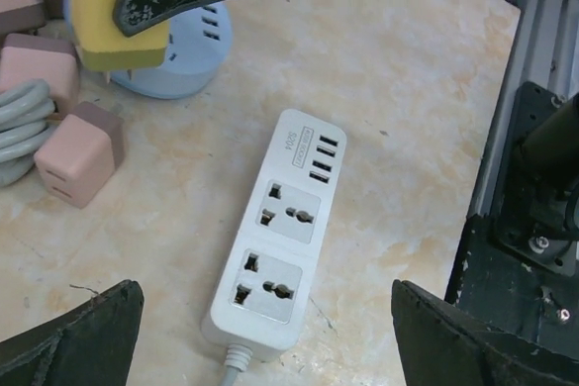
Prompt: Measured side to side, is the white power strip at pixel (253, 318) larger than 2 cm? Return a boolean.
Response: True

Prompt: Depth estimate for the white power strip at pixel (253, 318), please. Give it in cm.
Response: Approximately 21.9 cm.

